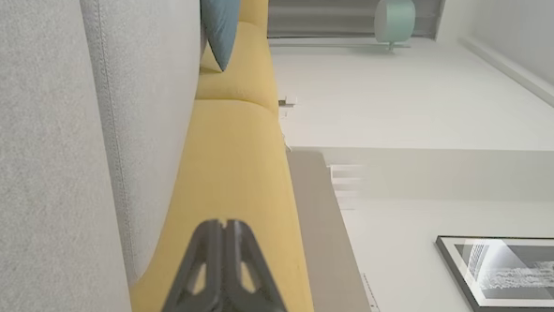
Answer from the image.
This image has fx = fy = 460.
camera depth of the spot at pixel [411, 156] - 7.3 feet
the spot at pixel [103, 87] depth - 1.9 feet
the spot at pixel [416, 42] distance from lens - 13.0 feet
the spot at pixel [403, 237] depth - 6.7 feet
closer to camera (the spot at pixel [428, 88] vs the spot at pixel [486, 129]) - the spot at pixel [486, 129]
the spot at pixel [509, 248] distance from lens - 6.5 feet
